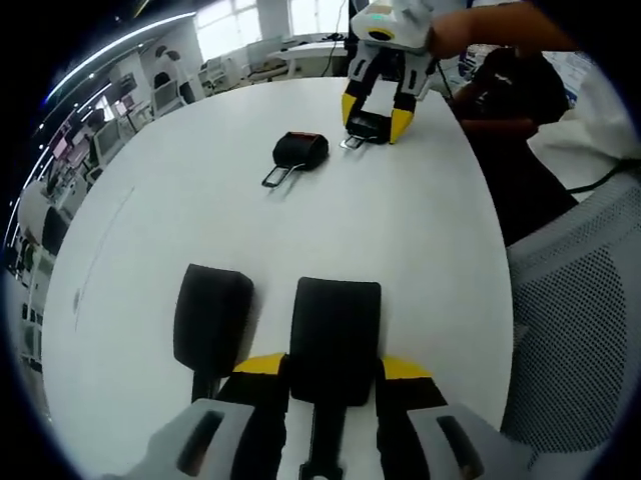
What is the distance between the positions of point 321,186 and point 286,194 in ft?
0.11

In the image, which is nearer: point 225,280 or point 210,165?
point 225,280

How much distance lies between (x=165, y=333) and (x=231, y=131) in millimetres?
290

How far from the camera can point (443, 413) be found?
50 millimetres

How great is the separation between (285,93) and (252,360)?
1.482 feet

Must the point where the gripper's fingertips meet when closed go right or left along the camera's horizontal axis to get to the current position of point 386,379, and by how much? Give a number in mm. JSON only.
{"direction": "right", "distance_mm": 21}

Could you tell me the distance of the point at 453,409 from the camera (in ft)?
0.16

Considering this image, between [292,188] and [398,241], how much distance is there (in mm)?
106

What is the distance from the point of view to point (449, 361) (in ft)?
0.38

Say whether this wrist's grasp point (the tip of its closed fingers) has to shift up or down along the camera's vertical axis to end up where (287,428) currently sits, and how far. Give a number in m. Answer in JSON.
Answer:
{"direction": "down", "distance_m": 0.052}

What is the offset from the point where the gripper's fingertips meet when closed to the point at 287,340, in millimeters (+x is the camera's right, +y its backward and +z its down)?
(-31, -12, -3)

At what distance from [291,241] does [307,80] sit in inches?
18.08

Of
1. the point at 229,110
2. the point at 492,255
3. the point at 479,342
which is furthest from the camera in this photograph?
the point at 229,110

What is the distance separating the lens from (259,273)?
0.15 metres

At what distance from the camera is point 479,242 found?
0.510ft

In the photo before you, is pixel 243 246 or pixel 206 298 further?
pixel 243 246

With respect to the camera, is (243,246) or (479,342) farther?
(243,246)

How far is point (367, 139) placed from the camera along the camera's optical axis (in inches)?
8.76

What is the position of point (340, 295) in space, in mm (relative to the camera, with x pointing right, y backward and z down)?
(6, -115, 22)

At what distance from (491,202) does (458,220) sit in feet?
0.21

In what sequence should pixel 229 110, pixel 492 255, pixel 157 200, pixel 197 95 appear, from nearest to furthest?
pixel 492 255 → pixel 157 200 → pixel 229 110 → pixel 197 95

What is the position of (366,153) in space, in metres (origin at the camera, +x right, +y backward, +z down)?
(0.040, -0.213, -0.112)

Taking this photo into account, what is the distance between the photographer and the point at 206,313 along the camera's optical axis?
115mm

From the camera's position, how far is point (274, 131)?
24.7cm

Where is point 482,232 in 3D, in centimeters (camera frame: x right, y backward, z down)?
(14.2, -16.0, -2.1)

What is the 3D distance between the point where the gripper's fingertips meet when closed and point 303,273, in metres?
0.06

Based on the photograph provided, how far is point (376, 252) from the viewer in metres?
0.15
